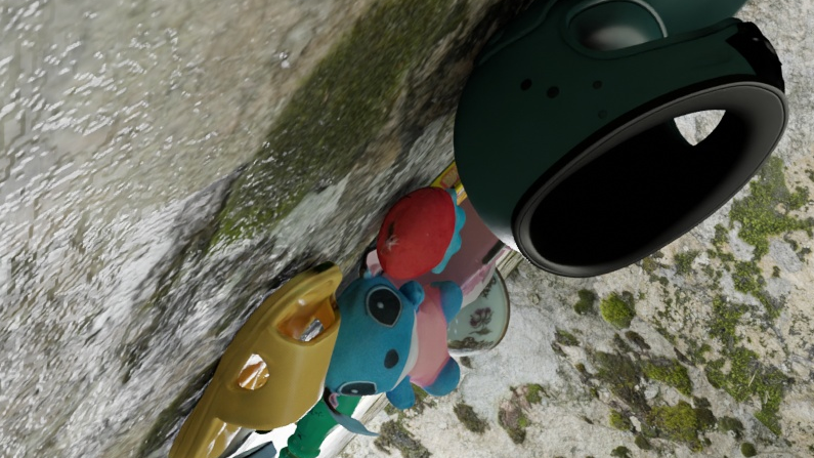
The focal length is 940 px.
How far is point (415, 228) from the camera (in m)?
0.863
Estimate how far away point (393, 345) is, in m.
0.935
